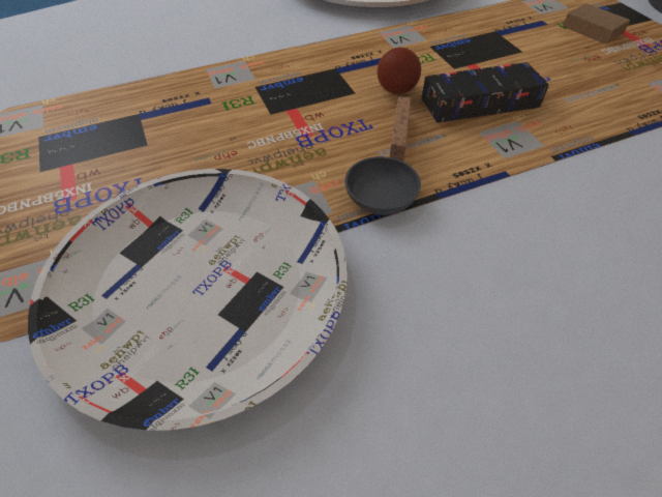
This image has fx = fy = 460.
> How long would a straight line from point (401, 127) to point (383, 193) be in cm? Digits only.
6
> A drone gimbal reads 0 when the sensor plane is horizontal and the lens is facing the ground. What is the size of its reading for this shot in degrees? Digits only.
39
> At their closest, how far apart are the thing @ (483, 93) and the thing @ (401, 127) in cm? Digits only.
2
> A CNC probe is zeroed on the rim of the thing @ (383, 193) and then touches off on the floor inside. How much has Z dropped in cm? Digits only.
1
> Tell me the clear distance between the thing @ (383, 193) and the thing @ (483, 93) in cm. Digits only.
7
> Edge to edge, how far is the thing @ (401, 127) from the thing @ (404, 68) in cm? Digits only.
2
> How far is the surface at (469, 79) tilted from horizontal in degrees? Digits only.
0
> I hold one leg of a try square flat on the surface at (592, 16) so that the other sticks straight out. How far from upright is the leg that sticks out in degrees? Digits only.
1
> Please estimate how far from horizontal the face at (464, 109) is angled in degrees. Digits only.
90
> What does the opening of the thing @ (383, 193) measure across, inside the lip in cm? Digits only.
5
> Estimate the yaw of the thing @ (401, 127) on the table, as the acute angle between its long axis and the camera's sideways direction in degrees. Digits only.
80
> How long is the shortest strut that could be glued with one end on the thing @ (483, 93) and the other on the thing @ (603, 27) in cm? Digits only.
13
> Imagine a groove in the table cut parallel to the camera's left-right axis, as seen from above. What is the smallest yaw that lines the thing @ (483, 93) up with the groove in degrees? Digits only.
13
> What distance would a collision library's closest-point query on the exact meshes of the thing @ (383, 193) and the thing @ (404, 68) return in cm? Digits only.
9
